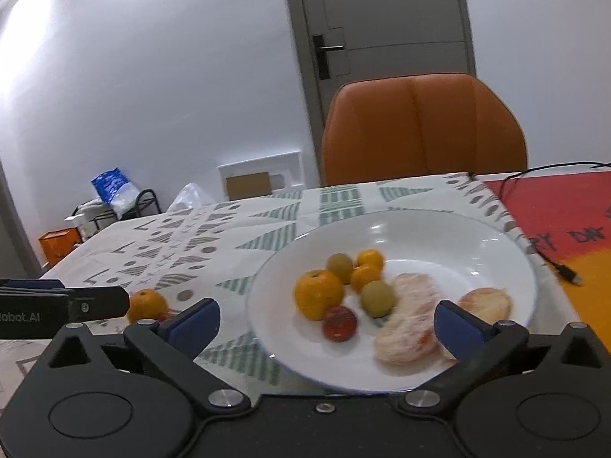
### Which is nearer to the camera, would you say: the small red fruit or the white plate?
The small red fruit

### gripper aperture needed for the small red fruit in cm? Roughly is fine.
~2 cm

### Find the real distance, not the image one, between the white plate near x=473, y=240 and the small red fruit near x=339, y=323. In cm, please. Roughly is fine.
~14 cm

